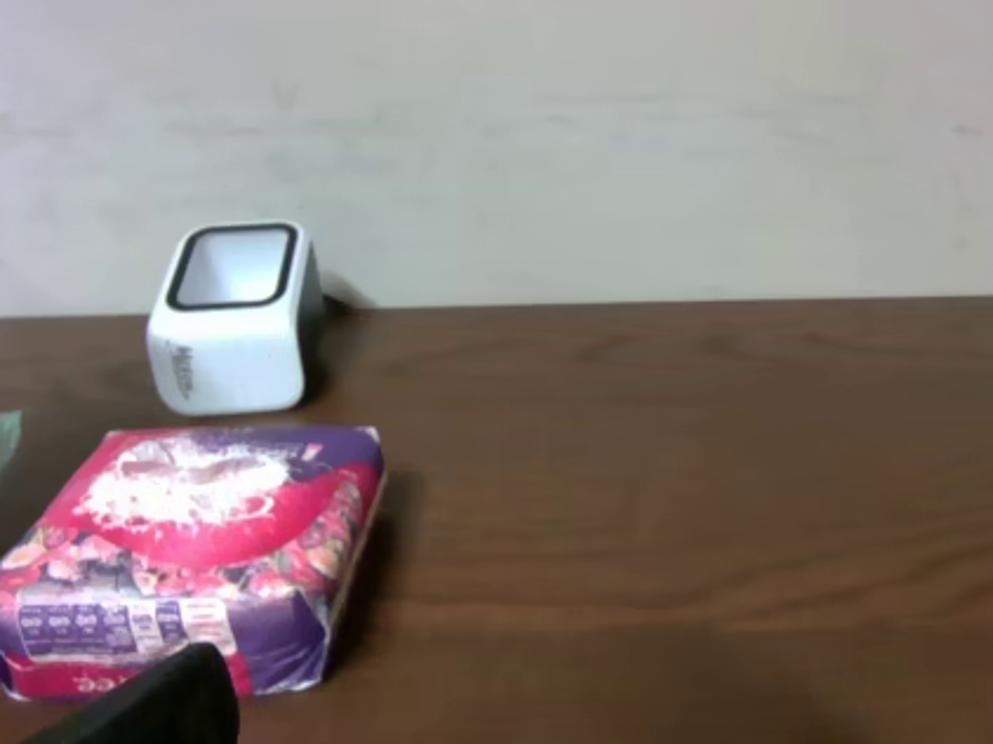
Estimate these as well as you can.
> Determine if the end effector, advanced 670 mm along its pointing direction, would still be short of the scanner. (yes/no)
No.
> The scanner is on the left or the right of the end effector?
Left.
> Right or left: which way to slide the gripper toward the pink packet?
Left.
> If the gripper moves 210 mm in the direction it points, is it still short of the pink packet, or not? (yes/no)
No.
